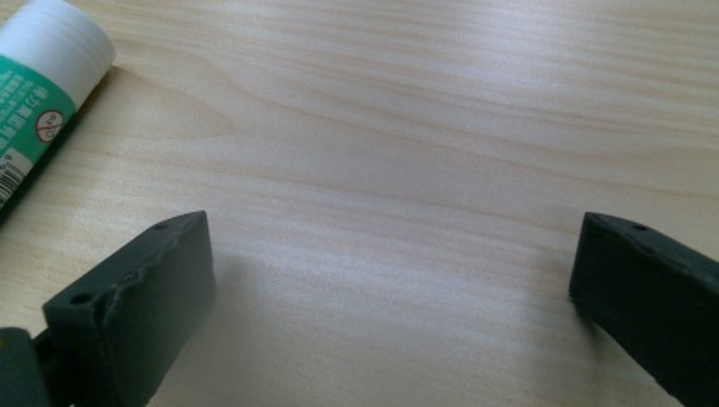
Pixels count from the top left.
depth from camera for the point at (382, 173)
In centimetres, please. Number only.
11.4
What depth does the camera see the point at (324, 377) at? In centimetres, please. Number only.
8.9
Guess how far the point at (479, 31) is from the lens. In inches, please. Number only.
5.6
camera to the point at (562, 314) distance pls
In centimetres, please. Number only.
9.6
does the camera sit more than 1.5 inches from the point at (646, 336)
yep
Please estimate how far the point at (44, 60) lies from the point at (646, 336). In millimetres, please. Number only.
163
